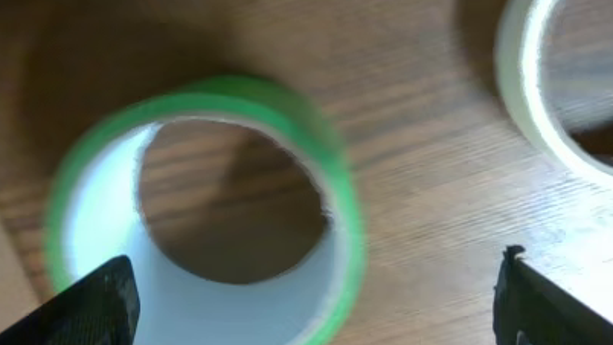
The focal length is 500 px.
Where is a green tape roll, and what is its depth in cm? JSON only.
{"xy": [218, 328], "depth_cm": 16.4}
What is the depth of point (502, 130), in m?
0.184
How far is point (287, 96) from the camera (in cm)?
17.9
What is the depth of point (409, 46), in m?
0.180
